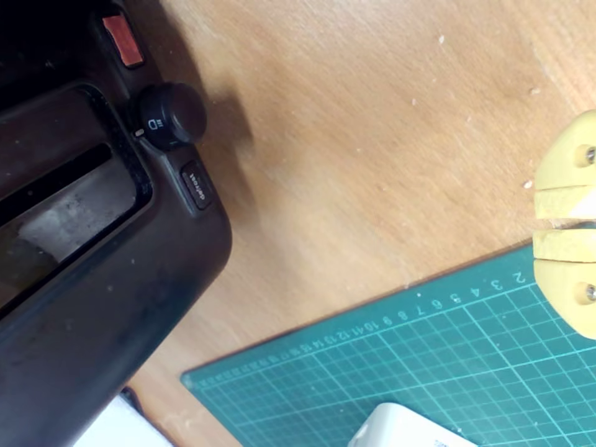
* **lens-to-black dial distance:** 10.5 in
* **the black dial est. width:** 1.5 in
